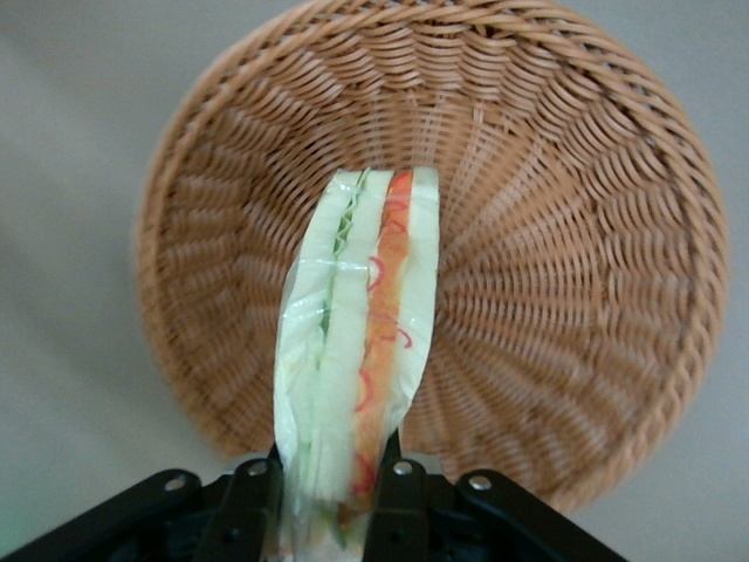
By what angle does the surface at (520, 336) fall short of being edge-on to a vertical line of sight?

88°

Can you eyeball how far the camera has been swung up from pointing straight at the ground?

19°

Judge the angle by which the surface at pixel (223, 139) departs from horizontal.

63°

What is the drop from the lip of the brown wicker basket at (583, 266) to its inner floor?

45 millimeters

